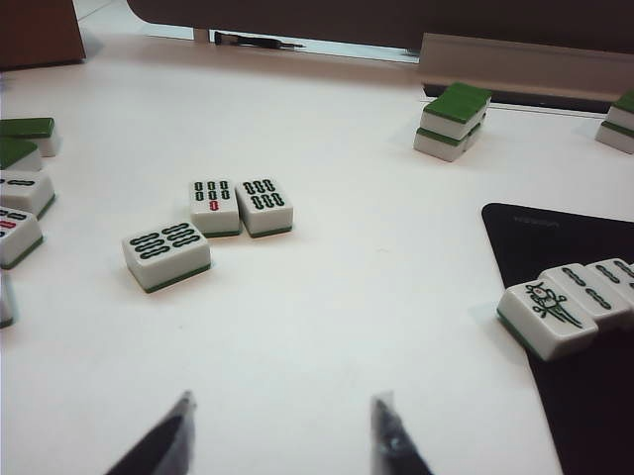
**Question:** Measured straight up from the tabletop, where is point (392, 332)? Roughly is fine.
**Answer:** About 0 in.

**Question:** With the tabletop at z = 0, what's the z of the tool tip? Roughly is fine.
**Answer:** About 4 in.

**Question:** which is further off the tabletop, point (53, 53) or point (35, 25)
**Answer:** Point (35, 25).

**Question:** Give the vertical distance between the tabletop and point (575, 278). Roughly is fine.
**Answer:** About 1 in.

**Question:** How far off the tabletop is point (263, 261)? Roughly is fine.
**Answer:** About 0 in.

